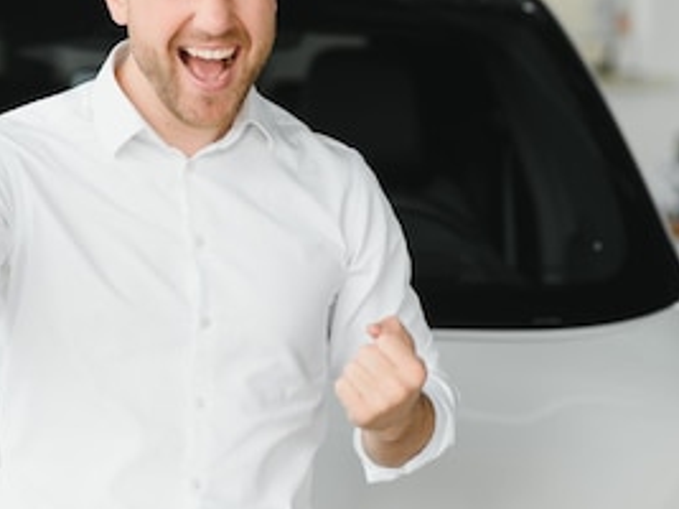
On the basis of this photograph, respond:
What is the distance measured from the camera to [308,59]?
312 centimetres

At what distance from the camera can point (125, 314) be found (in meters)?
1.80

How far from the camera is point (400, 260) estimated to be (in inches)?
75.4

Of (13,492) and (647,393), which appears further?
(647,393)

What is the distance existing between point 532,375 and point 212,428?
736 mm

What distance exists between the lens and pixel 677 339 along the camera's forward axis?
105 inches

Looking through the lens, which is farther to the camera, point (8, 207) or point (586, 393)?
point (586, 393)

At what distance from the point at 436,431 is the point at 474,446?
1.48ft

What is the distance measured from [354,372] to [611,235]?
1.32m

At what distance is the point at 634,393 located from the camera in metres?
2.47

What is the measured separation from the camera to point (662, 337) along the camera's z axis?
2.66 m

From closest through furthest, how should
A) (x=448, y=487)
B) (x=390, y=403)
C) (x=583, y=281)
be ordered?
(x=390, y=403) < (x=448, y=487) < (x=583, y=281)

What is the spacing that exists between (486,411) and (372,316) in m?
0.50

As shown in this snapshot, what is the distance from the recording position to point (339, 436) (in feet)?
7.41

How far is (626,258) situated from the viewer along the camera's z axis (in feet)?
9.51

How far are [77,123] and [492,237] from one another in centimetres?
132

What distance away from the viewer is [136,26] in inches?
69.4

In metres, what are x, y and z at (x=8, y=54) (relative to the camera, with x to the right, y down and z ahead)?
(-0.42, -0.26, 3.06)

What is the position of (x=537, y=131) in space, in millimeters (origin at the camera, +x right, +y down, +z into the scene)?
(263, -164, 3209)

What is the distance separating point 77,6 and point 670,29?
24.4 ft

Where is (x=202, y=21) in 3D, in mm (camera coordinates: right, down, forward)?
(-99, -169, 1730)

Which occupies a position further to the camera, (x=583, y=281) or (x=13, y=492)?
(x=583, y=281)

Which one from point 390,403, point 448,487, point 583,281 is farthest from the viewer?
point 583,281
